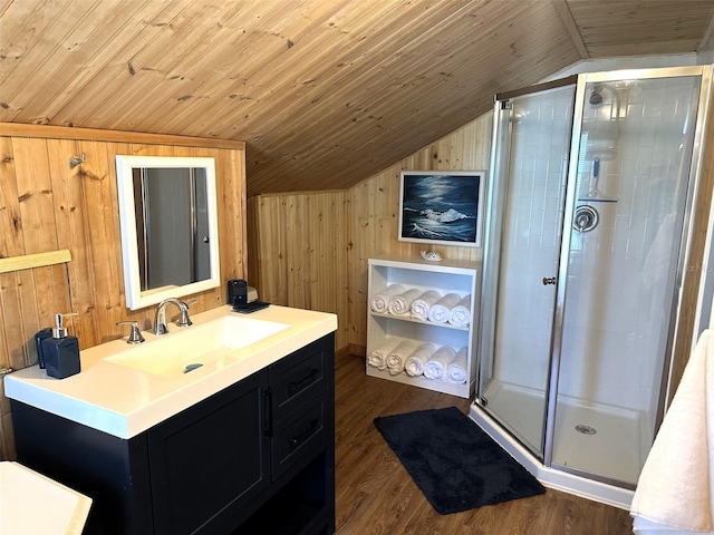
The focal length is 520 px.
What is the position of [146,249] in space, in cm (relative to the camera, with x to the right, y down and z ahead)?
(-74, -6, 182)

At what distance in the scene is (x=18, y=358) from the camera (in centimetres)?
147

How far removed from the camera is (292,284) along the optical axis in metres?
3.38

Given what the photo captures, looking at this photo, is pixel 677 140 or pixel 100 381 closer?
pixel 100 381

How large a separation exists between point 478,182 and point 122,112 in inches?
93.4

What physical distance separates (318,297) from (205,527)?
2255 mm

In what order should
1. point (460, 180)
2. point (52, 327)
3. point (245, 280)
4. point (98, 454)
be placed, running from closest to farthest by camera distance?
point (98, 454), point (52, 327), point (245, 280), point (460, 180)

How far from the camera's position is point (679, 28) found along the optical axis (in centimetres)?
249

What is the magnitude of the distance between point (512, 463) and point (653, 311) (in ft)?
4.01

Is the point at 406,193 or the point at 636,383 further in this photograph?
the point at 406,193

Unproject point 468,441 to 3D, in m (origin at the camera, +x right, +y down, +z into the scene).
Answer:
(0.61, 0.96, 2.82)

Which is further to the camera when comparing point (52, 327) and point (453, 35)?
point (453, 35)

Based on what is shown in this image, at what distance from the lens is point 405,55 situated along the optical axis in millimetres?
2086

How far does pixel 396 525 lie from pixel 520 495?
61cm

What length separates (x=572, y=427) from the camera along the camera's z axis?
291 cm

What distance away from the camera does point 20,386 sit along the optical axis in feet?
4.61

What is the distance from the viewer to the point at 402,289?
3742 millimetres

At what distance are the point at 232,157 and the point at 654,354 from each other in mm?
2597

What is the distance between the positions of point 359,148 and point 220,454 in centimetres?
200

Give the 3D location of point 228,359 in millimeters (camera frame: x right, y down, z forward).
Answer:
(-388, 277, 1554)

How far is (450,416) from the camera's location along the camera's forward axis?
123 inches

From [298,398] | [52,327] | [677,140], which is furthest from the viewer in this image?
[677,140]

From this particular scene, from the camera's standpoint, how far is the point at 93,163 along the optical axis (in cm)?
161
